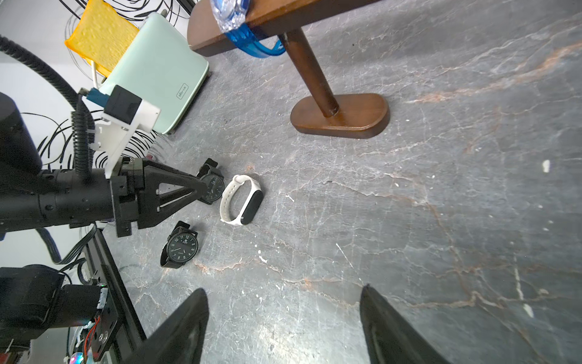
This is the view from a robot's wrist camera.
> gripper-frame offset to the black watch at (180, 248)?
left 150 mm, down 121 mm and forward 156 mm
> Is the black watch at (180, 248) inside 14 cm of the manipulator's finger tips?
no
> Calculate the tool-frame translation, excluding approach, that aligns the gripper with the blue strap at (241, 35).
left 35 mm and up 111 mm
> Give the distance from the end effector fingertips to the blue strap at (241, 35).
about 170 mm
